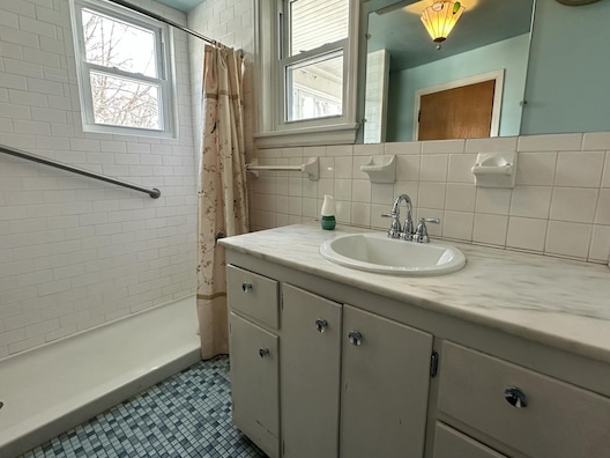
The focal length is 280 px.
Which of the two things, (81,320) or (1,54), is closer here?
(1,54)

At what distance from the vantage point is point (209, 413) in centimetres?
145

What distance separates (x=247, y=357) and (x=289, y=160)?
1.07m

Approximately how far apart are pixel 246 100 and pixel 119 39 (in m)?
1.02

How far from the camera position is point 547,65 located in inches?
34.7

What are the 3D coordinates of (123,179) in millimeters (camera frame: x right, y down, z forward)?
(-1261, -349, 2031)

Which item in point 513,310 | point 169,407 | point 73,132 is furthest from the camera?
point 73,132

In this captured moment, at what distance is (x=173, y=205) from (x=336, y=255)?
1821mm

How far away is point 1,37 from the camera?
1.52m

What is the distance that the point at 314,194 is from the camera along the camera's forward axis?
62.5 inches

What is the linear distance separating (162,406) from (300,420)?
882 mm

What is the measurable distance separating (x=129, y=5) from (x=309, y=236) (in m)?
1.50

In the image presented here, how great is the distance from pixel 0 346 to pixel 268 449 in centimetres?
168

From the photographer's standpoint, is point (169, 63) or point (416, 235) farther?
point (169, 63)

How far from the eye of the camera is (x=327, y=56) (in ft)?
5.03

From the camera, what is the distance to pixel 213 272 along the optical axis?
176cm

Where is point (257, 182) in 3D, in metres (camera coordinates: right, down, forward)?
(-0.31, -0.32, 1.91)

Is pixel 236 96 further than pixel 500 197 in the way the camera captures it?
Yes

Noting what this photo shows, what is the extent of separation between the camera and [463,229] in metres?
1.10

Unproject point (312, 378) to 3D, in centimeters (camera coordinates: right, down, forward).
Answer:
(3, 48, 94)

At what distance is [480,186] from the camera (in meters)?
1.04

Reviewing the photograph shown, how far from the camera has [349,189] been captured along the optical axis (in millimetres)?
1428

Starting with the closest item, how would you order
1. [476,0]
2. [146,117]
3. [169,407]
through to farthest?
1. [476,0]
2. [169,407]
3. [146,117]
